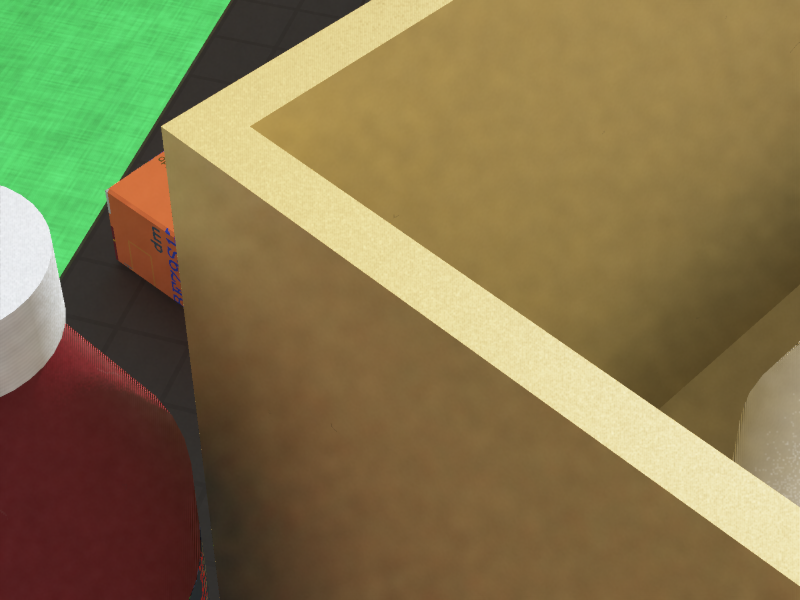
the spot at pixel (792,182) camera range (metres) = 0.388
3D dist the spot at pixel (792,182) to the spot at pixel (173,427) (metres) = 0.194
depth reading for the spot at pixel (86,202) (metres) = 1.706
depth gap the spot at pixel (702,320) vs the spot at pixel (173,427) (metres) = 0.142
depth at the spot at pixel (13,100) (metres) = 1.818
measured distance the spot at pixel (743,522) to the spot at pixel (13,100) (metres) = 1.725
